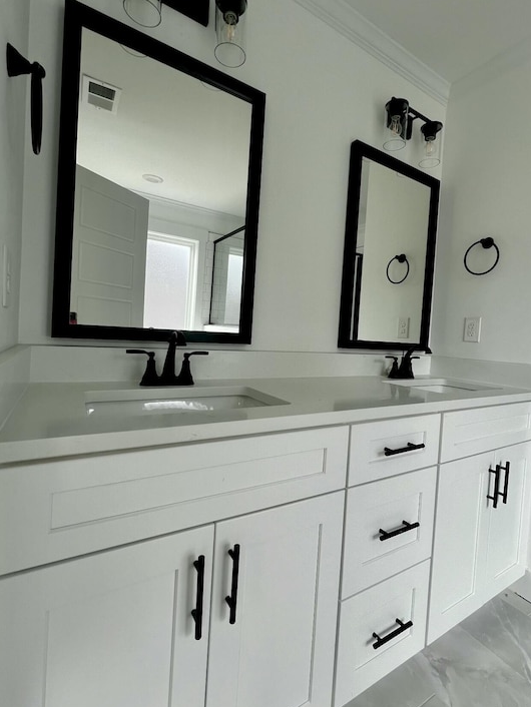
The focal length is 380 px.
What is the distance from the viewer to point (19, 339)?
108 centimetres

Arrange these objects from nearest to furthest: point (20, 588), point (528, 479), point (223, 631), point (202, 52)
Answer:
point (20, 588), point (223, 631), point (202, 52), point (528, 479)

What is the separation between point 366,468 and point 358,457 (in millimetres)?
49

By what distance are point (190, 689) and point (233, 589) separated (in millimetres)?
207

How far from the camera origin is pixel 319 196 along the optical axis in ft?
5.12

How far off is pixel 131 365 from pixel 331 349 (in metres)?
0.83

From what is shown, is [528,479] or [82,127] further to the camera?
[528,479]

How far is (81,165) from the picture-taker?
3.61 feet

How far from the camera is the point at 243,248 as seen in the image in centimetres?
138

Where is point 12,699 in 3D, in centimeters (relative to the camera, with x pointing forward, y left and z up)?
(64, 40, -54)

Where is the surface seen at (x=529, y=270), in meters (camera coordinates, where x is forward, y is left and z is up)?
(1.60, -1.16, 0.36)

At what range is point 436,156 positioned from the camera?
73.4 inches

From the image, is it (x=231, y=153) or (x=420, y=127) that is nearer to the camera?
(x=231, y=153)

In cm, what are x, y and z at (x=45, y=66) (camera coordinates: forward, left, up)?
(105, 59, 78)

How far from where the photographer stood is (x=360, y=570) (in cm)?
104

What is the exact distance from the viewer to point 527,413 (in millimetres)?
1513

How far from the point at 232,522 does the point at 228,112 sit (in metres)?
1.29

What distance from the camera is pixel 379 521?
107cm

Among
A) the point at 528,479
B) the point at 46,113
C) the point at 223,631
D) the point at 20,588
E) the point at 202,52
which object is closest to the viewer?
the point at 20,588

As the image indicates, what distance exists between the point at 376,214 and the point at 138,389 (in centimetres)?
130

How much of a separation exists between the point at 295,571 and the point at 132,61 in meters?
1.48

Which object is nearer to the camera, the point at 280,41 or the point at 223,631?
the point at 223,631

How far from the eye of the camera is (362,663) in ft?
3.50
